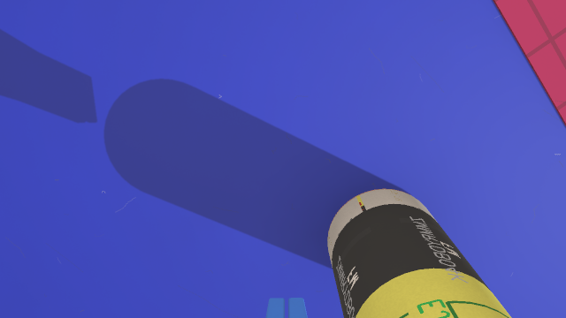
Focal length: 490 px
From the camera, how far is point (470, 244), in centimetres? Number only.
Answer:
24.8
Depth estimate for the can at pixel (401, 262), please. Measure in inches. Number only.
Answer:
6.6
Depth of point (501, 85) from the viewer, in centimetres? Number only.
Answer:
22.5
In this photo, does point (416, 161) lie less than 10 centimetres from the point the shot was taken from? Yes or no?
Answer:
no
